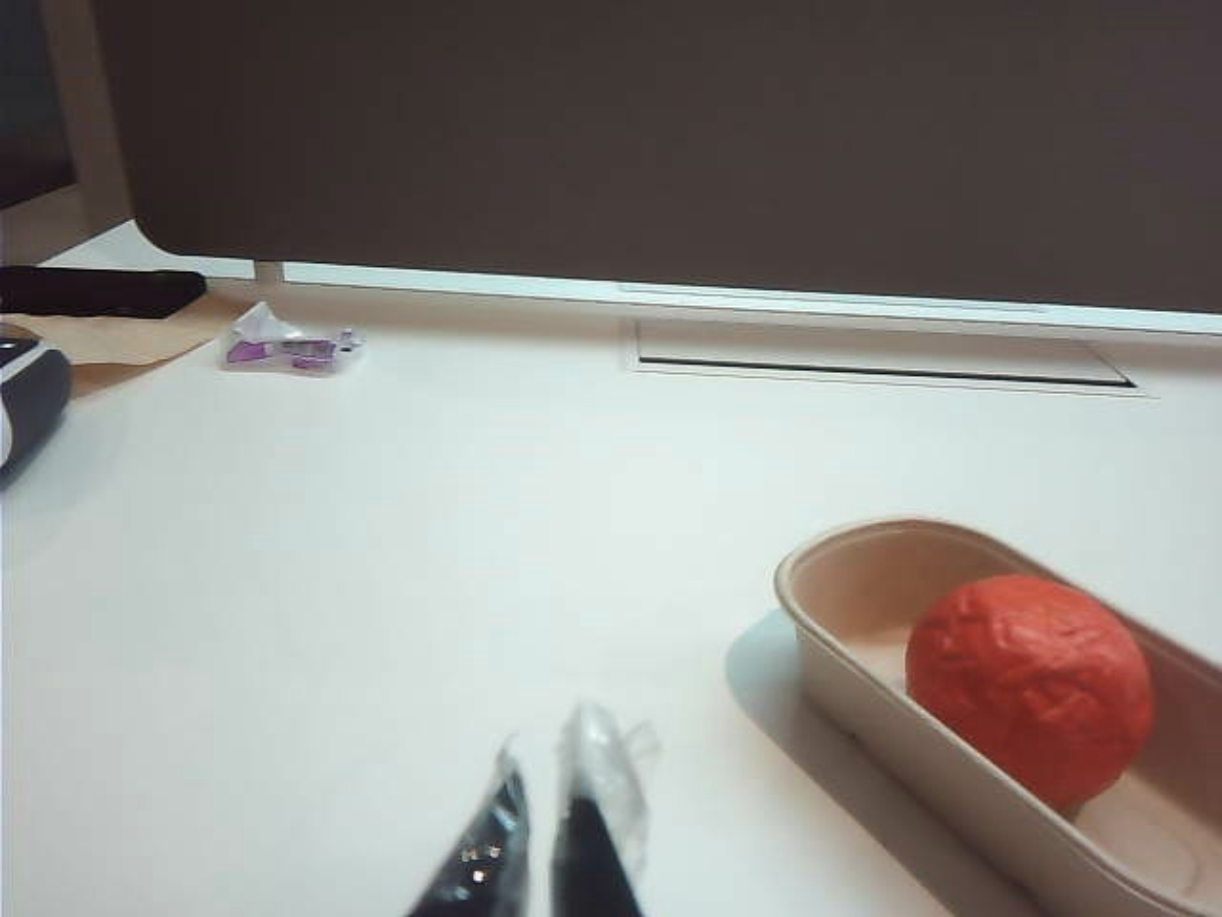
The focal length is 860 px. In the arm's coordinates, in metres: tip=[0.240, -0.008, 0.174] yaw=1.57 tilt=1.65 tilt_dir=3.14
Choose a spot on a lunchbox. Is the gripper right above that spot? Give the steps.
Lunchbox: pixel (833, 572)
Where the gripper would land: below the picture
Gap right in the picture ≈ 0.096 m
Gap up in the picture ≈ 0.232 m
Picture right, in the arm's axes = (cos(yaw), sin(yaw)) = (cos(1.57), sin(1.57)) = (0.001, 1.000)
Picture up, in the arm's axes = (-sin(yaw), cos(yaw)) = (-1.000, 0.001)
Move = gap right · picture right + gap up · picture up = 0.096 · (0.001, 1.000) + 0.232 · (-1.000, 0.001) = (-0.232, 0.096) m
Target = tip + move = (0.240, -0.008) + (-0.232, 0.096) = (0.008, 0.088) m
Length of the move = √((-0.232)² + 0.096²) = 0.251 m
Lined up (within 0.02 m)? 0.251 ≥ 0.02, so no
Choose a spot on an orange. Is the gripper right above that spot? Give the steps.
Orange: pixel (1028, 688)
Where the gripper would land: below the picture
Gap right in the picture ≈ 0.132 m
Gap up in the picture ≈ 0.138 m
Picture right, in the arm's axes = (cos(yaw), sin(yaw)) = (cos(1.57), sin(1.57)) = (0.001, 1.000)
Picture up, in the arm's axes = (-sin(yaw), cos(yaw)) = (-1.000, 0.001)
Move = gap right · picture right + gap up · picture up = 0.132 · (0.001, 1.000) + 0.138 · (-1.000, 0.001) = (-0.138, 0.132) m
Target = tip + move = (0.240, -0.008) + (-0.138, 0.132) = (0.102, 0.124) m
Length of the move = √((-0.138)² + 0.132²) = 0.191 m
Lined up (within 0.02 m)? 0.191 ≥ 0.02, so no
